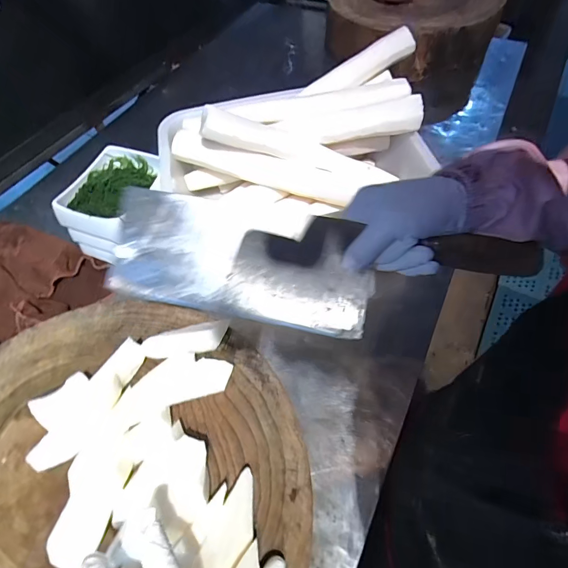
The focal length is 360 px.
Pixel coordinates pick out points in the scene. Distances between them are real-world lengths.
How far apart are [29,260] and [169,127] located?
1.026ft

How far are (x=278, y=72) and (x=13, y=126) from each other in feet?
3.230

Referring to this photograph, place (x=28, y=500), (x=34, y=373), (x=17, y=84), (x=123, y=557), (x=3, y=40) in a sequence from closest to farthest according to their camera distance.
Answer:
(x=123, y=557) < (x=28, y=500) < (x=34, y=373) < (x=3, y=40) < (x=17, y=84)

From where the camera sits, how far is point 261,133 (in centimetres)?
53.2

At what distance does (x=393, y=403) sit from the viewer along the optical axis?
0.459 m

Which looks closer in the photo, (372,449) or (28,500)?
(28,500)

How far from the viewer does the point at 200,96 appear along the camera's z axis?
126.1cm

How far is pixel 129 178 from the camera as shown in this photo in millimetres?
551

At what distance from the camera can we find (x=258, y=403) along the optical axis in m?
0.364

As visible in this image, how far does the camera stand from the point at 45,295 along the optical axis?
1.844 feet

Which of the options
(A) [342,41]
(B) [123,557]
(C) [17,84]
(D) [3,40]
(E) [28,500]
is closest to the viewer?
(B) [123,557]

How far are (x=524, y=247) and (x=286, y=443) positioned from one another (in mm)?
276

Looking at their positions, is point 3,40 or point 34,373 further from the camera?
point 3,40

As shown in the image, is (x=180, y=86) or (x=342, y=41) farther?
(x=180, y=86)

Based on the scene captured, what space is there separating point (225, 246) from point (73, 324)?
0.307 meters

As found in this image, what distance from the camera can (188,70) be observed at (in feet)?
4.001

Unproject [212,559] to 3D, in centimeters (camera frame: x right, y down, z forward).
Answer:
(-5.5, 21.2, 27.7)

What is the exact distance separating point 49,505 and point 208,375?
0.178 m

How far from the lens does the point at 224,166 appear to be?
1.830ft

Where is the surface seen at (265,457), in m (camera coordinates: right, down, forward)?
(-0.017, 0.163, 0.339)

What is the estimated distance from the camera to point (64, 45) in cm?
104.5

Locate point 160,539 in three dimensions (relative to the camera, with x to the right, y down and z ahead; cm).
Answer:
(-8.4, 17.3, 24.3)

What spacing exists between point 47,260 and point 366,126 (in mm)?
540
